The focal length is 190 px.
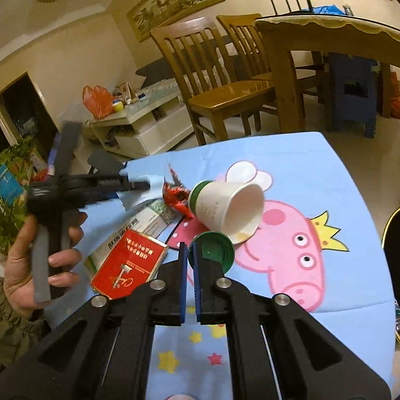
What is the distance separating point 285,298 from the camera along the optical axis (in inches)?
2.69

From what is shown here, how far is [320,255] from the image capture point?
0.570 feet

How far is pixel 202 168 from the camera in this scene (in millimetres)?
351

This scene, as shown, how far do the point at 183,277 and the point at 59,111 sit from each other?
3.698 m

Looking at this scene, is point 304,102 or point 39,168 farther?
point 39,168

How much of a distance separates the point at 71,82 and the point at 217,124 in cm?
332.4

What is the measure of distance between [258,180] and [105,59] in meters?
4.003

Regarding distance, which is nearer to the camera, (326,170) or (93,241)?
(326,170)

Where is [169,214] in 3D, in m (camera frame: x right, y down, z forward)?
(-0.044, 0.021, 0.273)

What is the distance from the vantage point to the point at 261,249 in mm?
206

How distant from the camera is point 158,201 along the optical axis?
11.12 inches

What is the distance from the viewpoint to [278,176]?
28.2cm

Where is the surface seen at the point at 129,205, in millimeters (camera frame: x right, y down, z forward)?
(-108, 9, 278)

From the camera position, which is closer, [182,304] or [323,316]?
[182,304]

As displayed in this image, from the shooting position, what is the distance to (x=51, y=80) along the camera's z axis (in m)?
2.008

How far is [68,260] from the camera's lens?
16.7 centimetres

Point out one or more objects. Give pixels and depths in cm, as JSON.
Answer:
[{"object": "red cigarette pack", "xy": [127, 271], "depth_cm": 20.2}, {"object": "green lid", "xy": [215, 249], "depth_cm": 13.6}]

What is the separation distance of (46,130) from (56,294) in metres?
4.054
